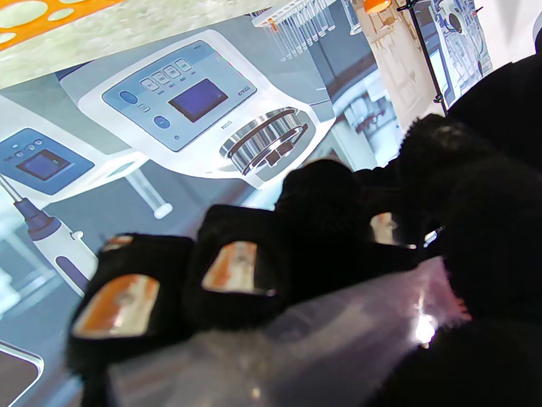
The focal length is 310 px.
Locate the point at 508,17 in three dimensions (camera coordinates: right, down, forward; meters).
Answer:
(2.195, -1.717, 2.692)

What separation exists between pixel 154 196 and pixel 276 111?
424 mm

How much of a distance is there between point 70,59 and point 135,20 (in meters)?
0.098

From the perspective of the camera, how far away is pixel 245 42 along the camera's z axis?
0.814 m

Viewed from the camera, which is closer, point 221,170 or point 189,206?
point 189,206

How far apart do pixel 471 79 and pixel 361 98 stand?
4.024 ft

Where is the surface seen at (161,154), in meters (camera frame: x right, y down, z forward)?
(-0.214, -0.097, 0.621)

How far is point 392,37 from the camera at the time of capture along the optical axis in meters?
1.360

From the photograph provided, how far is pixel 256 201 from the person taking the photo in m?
0.767

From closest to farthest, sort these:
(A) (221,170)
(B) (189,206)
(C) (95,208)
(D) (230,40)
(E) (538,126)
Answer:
(E) (538,126)
(C) (95,208)
(B) (189,206)
(A) (221,170)
(D) (230,40)

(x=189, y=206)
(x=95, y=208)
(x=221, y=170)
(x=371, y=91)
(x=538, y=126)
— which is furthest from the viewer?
(x=371, y=91)

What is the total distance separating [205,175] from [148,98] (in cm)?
18.5

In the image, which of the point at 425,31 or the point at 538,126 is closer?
the point at 538,126

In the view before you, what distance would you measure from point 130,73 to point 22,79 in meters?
0.233

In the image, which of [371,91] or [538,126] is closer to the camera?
[538,126]

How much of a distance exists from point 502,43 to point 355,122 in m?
2.699

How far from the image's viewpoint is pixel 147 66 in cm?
62.3

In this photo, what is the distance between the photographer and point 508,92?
0.540ft

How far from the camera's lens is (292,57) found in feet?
3.070

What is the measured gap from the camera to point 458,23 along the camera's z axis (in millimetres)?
1851

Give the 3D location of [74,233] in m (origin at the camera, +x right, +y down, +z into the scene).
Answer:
(-0.312, 0.048, 0.508)

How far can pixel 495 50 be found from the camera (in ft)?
8.822

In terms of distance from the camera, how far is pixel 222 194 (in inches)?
27.65
